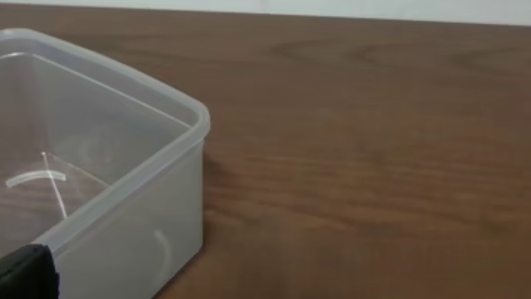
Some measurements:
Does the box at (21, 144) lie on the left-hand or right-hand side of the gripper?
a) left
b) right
a
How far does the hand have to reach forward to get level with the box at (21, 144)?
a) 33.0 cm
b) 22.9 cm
b
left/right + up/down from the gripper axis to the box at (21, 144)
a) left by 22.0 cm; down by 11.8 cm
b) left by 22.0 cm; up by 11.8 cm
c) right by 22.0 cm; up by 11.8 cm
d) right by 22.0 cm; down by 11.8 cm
a
